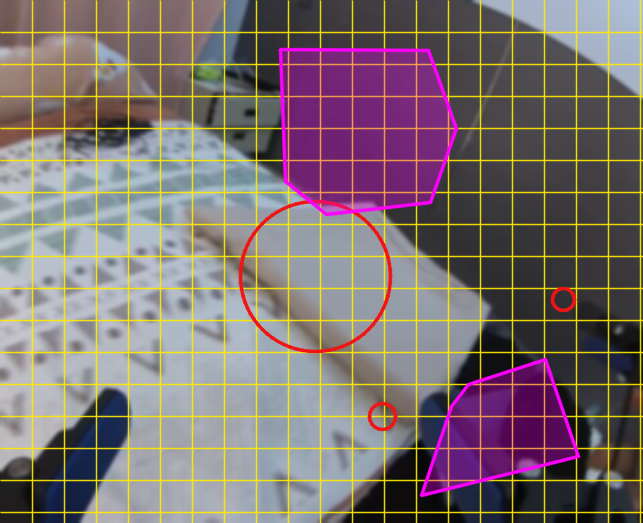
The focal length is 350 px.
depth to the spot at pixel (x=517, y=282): 48.0 inches.
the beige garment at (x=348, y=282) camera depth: 18.5 inches.
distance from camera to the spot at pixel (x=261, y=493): 10.0 inches.
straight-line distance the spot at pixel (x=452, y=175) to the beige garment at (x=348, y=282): 39.9 inches.
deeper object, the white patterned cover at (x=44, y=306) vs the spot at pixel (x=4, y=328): The white patterned cover at (x=44, y=306).
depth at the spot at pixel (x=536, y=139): 41.5 inches.
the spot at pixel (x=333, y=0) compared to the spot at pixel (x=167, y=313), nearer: The spot at pixel (x=167, y=313).
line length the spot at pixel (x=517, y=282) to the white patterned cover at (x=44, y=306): 55.3 inches.
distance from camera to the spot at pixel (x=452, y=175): 50.6 inches.
